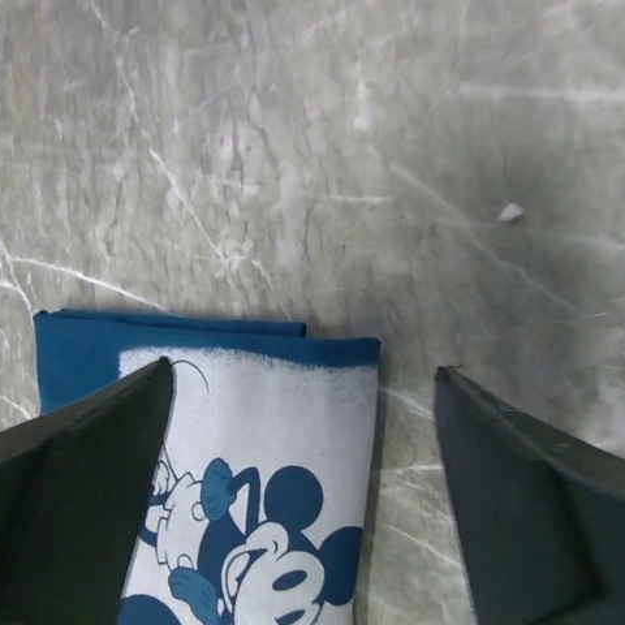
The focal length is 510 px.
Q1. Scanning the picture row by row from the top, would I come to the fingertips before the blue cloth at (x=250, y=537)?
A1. Yes.

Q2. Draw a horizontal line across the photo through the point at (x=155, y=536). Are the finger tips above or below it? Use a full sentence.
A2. The finger tips appear above the point at (x=155, y=536) in the photo.

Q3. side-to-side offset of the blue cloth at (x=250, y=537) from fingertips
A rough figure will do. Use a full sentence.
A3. Relative to the jaws, the side-to-side position of the blue cloth at (x=250, y=537) is 2 cm to the left.

